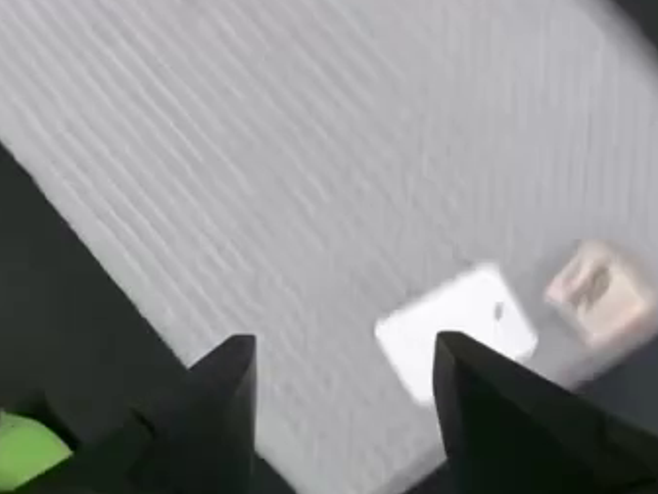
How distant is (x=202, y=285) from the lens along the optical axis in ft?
0.802

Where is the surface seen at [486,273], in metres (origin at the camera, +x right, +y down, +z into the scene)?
(0.054, 0.009, 0.226)

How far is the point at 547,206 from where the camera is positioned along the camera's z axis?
0.721 feet

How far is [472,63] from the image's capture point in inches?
8.58

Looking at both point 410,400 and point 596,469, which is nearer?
point 596,469

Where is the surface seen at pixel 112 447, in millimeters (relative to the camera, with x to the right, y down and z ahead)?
(-23, 21, 64)

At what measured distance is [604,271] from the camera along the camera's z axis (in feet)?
0.720

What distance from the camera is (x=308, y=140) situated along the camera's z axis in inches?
9.07

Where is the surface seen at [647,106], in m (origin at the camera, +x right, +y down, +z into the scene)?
(0.102, -0.045, 0.211)

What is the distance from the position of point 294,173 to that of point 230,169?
0.025m

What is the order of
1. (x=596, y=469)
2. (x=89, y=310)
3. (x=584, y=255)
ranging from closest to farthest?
(x=596, y=469)
(x=584, y=255)
(x=89, y=310)

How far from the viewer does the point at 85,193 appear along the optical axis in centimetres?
24.8

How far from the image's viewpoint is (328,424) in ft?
0.795

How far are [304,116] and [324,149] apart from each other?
0.014 meters

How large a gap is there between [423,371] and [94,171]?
148 millimetres

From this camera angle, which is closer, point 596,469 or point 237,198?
point 596,469

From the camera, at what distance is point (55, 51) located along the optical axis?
242 millimetres

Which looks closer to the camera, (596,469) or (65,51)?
(596,469)

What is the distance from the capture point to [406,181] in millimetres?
226

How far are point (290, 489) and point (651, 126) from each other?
0.184 m

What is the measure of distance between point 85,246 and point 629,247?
203 millimetres

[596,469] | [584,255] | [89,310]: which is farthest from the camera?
[89,310]

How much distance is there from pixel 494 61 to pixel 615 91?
0.040 m
